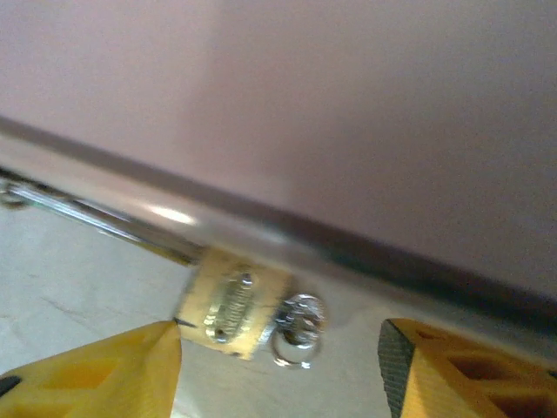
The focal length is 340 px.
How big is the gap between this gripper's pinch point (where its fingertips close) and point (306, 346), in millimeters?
13

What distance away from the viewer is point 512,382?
60 mm

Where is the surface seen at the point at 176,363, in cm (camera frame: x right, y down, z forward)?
(-2.6, 4.1, 9.1)

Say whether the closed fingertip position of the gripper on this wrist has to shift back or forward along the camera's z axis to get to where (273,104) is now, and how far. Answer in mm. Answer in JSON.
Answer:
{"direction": "forward", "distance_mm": 22}

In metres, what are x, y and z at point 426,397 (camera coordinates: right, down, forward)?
(0.030, 0.036, 0.066)

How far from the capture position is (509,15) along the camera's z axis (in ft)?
0.34

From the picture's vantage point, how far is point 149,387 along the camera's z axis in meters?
0.07

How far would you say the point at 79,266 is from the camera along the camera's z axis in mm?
123

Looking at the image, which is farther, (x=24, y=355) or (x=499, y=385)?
(x=24, y=355)

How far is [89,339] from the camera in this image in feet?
0.38

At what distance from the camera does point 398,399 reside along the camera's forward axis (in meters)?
0.08

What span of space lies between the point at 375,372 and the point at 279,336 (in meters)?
0.03

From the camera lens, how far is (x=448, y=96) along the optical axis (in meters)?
0.10

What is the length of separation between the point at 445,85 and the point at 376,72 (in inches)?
0.83

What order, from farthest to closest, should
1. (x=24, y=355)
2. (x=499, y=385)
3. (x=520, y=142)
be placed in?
(x=24, y=355) → (x=520, y=142) → (x=499, y=385)

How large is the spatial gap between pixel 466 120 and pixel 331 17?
57mm

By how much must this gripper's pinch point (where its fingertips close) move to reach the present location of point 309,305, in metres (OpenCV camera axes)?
(0.009, -0.006, 0.011)

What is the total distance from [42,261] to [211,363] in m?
0.07

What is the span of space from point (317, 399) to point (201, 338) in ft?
0.12

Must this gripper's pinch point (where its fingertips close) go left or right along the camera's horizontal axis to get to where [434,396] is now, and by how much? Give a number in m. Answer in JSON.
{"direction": "right", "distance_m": 0.028}

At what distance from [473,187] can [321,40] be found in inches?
2.67

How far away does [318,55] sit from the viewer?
11.4 cm

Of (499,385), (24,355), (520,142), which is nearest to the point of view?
(499,385)

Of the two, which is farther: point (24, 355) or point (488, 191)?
point (24, 355)

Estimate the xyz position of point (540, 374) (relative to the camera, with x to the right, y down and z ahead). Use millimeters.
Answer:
(48, 30, 62)

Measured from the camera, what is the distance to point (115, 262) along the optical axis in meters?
0.12

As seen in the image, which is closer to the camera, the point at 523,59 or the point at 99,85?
the point at 523,59
